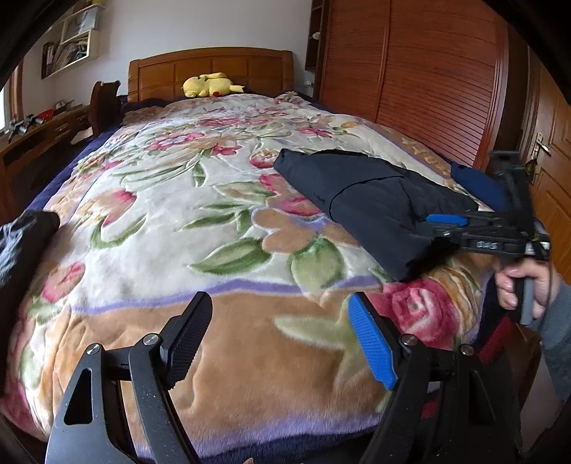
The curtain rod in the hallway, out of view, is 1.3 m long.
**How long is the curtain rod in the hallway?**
The curtain rod in the hallway is 1.3 m long.

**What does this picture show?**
A bedroom with a bed under a floral cover, dark clothing lying on it, and a person's hand holding a gripper device at the right.

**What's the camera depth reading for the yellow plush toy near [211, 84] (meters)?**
1.214

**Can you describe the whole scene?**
A large bed with a flower-patterned cover fills most of a bedroom, with a dark garment spread on it and a yellow toy near the headboard. Wooden furniture stands along the left and slatted wooden doors are on the right. Black gripper fingers reach in from the bottom, and a hand holds a similar device at the right edge.

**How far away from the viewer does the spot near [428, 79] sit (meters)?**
0.600

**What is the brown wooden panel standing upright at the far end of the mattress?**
A headboard

